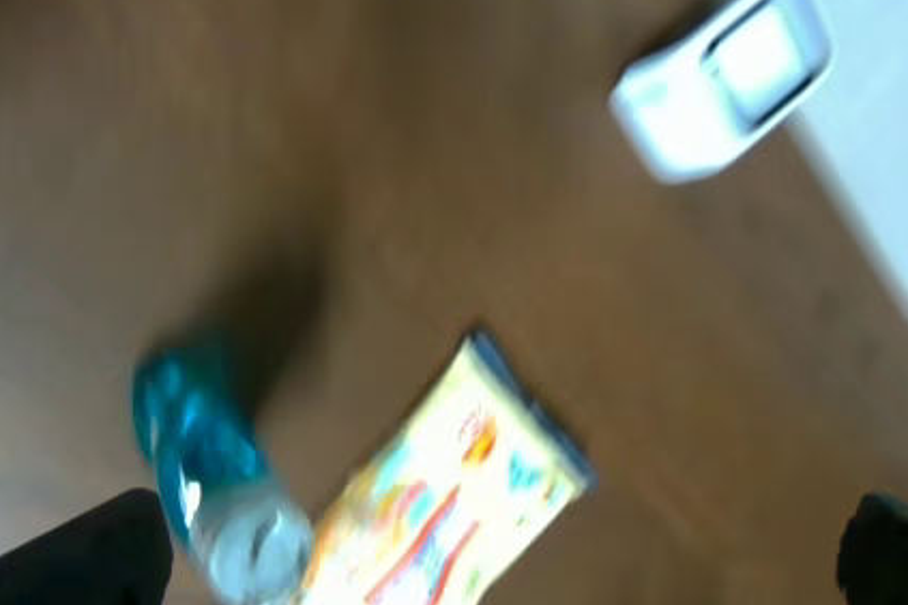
How far are the gripper fingertips from the small blue bottle at pixel (207,470)?
a) 291 mm b) 117 mm c) 185 mm
c
Q: how far are the fingertips from the yellow snack packet at pixel (421,524)?
a) 598 mm b) 2107 mm c) 319 mm d) 1123 mm
c
